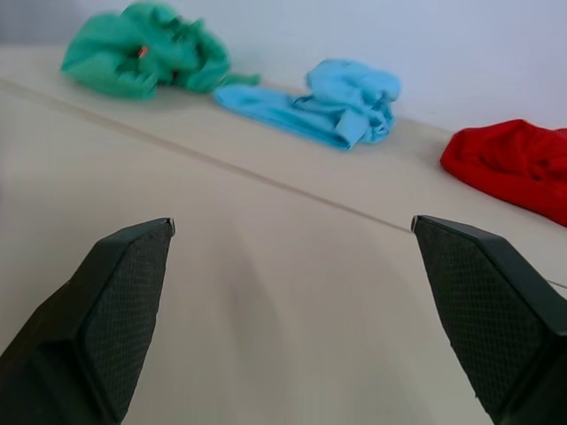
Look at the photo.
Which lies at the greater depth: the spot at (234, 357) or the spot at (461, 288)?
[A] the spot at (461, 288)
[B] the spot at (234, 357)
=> [B] the spot at (234, 357)
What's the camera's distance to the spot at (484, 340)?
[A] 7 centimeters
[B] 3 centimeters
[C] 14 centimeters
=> [A] 7 centimeters
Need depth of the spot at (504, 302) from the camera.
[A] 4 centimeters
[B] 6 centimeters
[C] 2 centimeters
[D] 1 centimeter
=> [B] 6 centimeters
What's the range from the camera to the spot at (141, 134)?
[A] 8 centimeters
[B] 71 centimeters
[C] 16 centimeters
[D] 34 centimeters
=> [D] 34 centimeters
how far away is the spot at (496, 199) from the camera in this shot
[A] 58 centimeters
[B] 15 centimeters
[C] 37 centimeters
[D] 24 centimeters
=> [C] 37 centimeters
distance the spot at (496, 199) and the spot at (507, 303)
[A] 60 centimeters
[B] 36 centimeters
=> [B] 36 centimeters
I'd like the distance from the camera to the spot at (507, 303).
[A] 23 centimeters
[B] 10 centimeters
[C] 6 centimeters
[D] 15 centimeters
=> [C] 6 centimeters
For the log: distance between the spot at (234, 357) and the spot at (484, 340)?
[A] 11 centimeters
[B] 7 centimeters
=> [A] 11 centimeters
